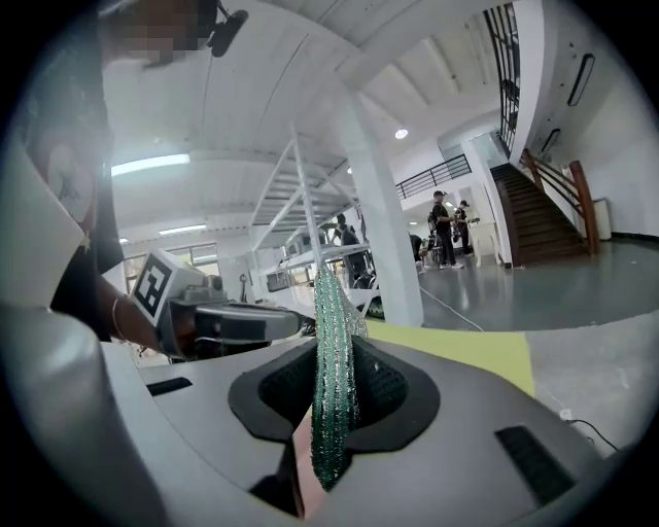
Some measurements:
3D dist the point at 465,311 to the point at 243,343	1698mm.
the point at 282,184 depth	1449mm.
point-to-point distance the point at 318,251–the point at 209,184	3152mm.
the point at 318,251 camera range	885mm.
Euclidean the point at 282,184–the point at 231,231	4224mm.
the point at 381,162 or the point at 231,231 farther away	The point at 231,231.
